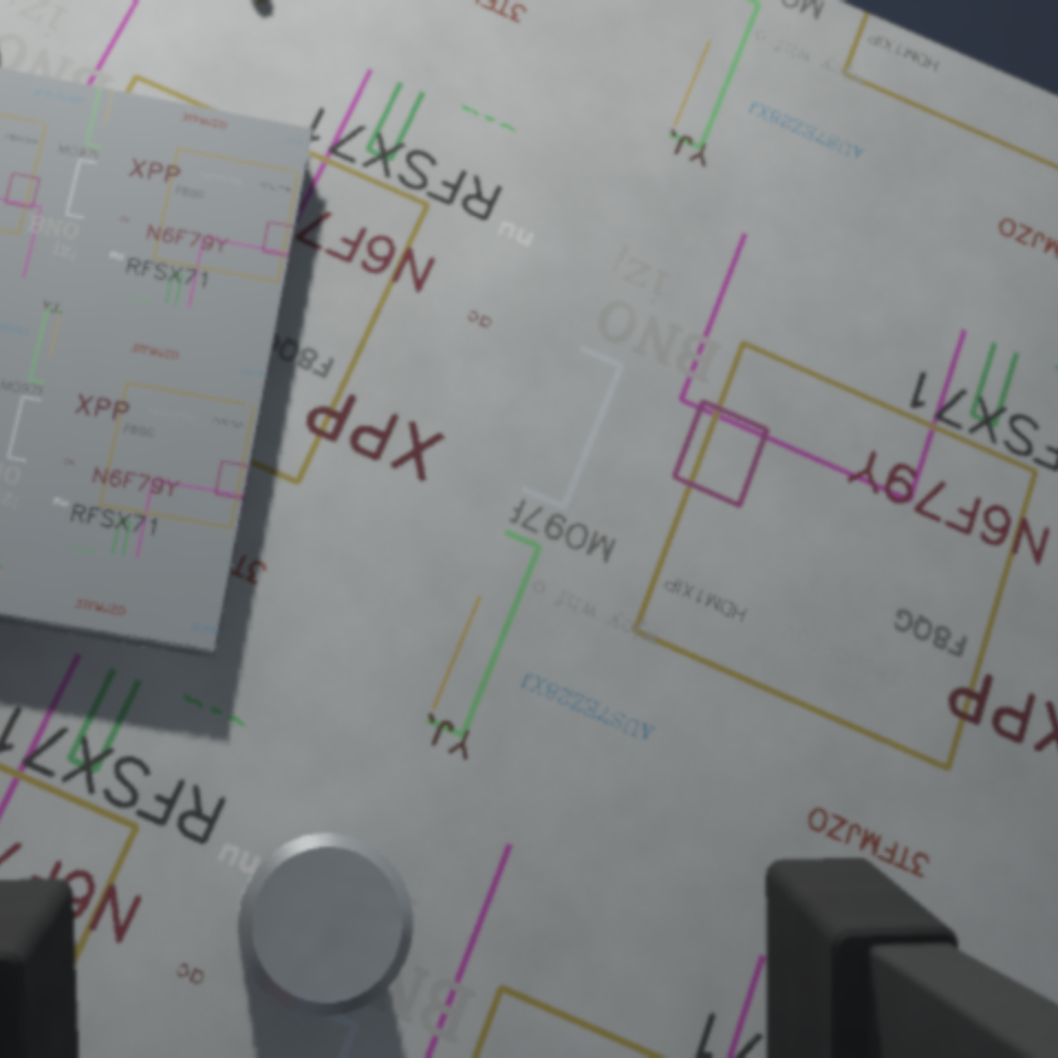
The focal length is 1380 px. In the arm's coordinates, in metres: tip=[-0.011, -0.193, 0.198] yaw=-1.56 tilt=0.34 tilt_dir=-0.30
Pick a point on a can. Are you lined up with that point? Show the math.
Can: at (325, 924)
Where the gripper would land: (295, 935)
Offset right in the image ≈ 0.009 m
Offset up in the image ≈ 0.003 m
Image right, in the arm's axes = (cos(yaw), sin(yaw)) = (cos(-1.56), sin(-1.56)) = (0.011, -1.000)
Image up, in the arm's axes = (-sin(yaw), cos(yaw)) = (1.000, 0.011)
Move = offset right * image right + offset up * image up = 0.009 * (0.011, -1.000) + 0.003 * (1.000, 0.011) = (0.003, -0.009) m
Target = tip + move = (-0.011, -0.193) + (0.003, -0.009) = (-0.008, -0.202) m
Length of the move = sqrt(0.003^2 + (-0.009)^2) = 0.009 m
Lined up (within 0.02 m)? 0.009 < 0.02, so yes
